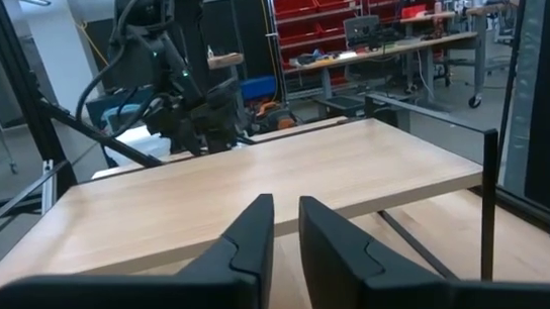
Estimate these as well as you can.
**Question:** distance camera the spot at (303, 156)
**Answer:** 36.8cm.

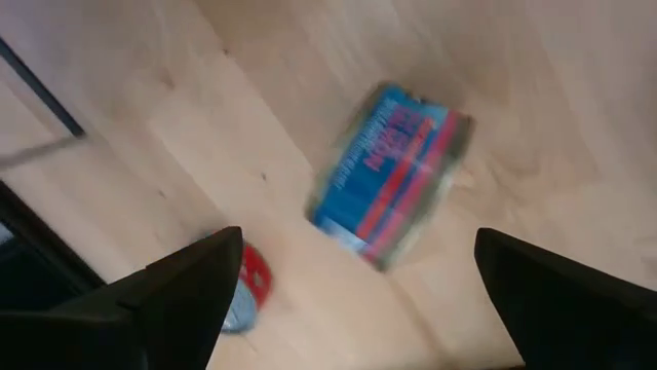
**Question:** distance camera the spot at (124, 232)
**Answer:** 32.0cm.

